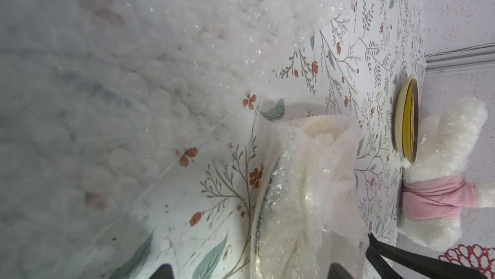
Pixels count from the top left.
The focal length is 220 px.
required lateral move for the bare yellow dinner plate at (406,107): Right
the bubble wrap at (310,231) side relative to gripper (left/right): Right
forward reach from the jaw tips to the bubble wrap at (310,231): 5.2 cm
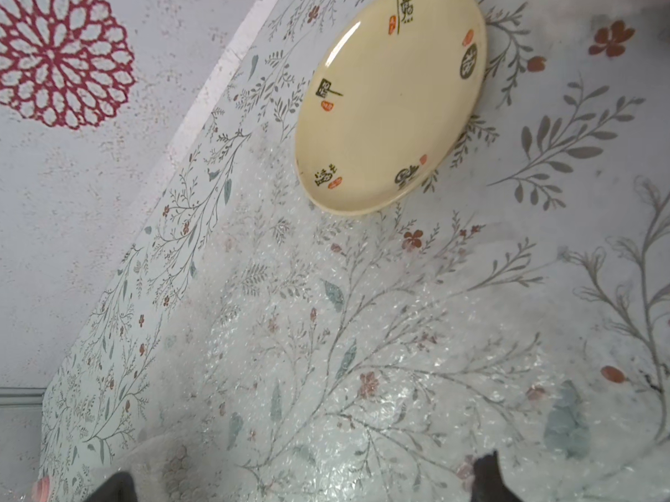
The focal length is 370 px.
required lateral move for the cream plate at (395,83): Right
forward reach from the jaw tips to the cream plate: 24.0 cm
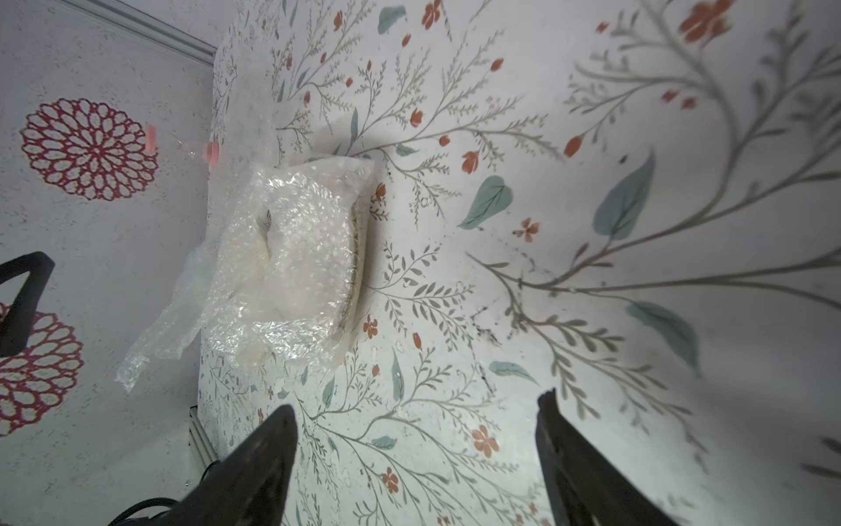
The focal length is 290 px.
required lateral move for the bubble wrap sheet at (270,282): Left
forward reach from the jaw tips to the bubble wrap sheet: 13.0 cm
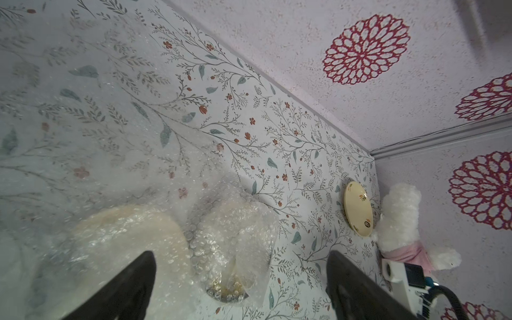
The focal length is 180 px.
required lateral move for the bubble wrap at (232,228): Left
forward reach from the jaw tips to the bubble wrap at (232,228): 15.8 cm
